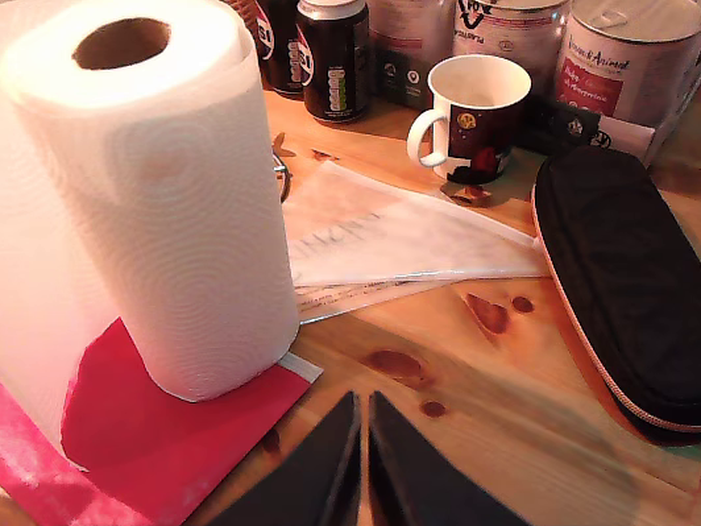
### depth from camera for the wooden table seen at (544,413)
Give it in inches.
Estimated at 14.4 in.

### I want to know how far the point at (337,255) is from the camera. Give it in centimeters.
46.4 cm from the camera.

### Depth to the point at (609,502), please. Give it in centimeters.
Somewhere near 32.7 cm.

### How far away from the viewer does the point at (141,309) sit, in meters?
Close to 0.305 m.

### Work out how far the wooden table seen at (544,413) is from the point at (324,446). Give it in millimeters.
297 mm

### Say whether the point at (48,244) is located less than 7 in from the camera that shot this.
nope

